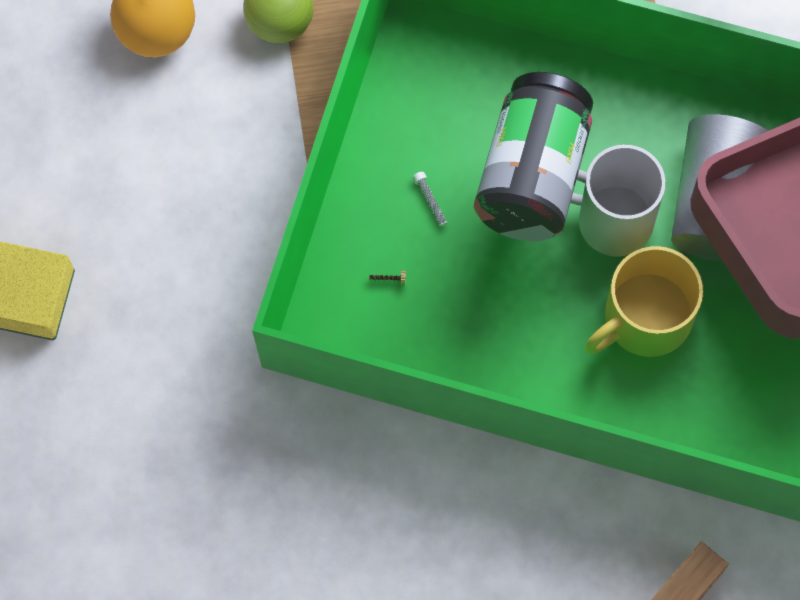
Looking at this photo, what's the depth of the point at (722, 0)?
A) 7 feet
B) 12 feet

A

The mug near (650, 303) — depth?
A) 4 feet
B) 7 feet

B

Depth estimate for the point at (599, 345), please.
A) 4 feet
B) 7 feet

B

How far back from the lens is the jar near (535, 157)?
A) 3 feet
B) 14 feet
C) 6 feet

C

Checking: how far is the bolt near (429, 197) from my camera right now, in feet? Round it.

7 feet

